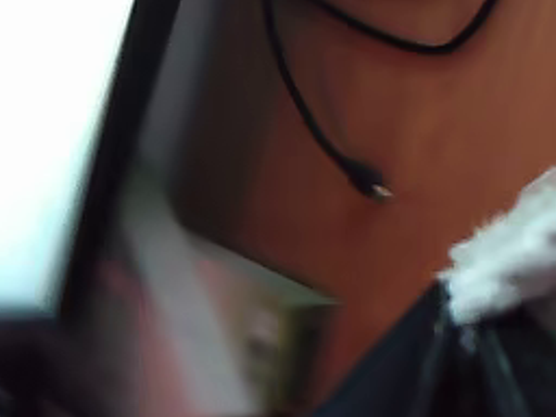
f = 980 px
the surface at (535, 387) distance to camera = 99 millimeters
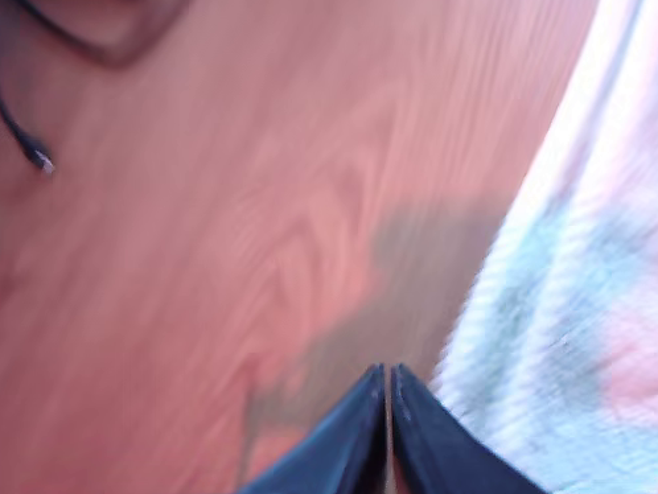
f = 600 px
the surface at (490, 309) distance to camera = 212 millimeters
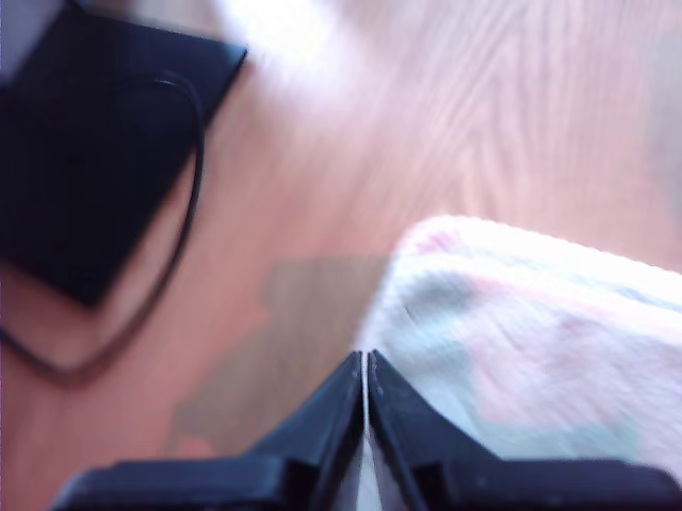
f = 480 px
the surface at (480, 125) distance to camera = 238 millimeters
